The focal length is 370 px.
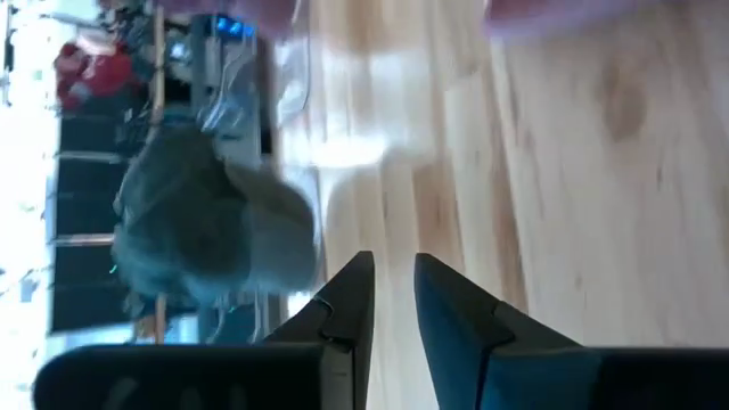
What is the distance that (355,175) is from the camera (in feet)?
1.190

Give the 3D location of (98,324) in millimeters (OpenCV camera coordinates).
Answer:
(-2508, 1076, 3401)

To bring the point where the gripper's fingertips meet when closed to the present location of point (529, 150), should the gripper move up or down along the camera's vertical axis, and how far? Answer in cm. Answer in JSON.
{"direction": "up", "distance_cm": 5.1}

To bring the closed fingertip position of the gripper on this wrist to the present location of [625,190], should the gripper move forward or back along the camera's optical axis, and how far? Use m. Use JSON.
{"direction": "forward", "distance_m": 0.055}

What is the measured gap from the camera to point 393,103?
1.024 ft

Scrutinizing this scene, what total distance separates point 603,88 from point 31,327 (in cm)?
450.2

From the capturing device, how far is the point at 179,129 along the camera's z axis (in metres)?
0.367

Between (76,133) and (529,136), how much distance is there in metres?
4.189

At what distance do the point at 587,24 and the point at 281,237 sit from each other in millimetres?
328

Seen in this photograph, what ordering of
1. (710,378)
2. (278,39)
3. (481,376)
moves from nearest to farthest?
(710,378) → (481,376) → (278,39)

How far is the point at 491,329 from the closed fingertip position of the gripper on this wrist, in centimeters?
4.7

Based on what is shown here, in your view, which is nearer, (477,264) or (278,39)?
(477,264)

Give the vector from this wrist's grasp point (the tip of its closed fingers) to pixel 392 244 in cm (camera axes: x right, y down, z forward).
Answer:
(1.1, 1.1, 20.4)

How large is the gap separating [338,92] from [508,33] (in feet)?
0.693

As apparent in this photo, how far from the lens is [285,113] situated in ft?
1.729

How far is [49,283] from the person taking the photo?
329.9 centimetres

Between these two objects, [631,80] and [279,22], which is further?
[279,22]

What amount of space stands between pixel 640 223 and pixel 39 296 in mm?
4449

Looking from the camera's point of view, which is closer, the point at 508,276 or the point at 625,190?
the point at 625,190

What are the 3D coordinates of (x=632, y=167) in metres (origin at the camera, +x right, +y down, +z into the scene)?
(0.118, -0.018, 0.163)

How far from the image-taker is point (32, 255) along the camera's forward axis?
325.8cm

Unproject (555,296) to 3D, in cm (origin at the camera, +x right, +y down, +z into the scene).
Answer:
(9.9, 4.6, 19.3)

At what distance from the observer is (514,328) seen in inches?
2.52

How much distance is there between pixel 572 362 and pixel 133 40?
3.703 meters

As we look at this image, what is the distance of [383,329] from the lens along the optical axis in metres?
0.325

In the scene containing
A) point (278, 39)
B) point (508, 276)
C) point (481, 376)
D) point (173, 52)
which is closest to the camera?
point (481, 376)

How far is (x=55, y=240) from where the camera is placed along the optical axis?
10.841 ft
